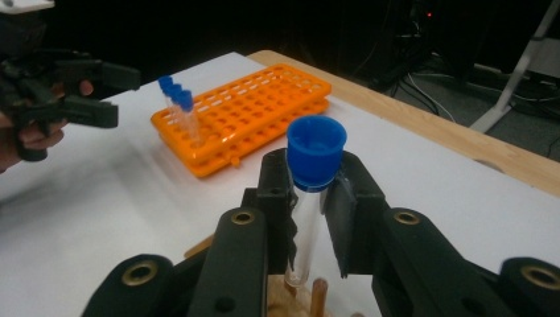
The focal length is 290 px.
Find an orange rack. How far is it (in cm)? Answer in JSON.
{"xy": [246, 112], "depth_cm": 38.6}
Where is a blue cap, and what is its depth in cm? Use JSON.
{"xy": [316, 131], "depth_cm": 7.3}
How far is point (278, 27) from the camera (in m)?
1.624
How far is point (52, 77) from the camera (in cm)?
28.0
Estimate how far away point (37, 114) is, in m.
0.229
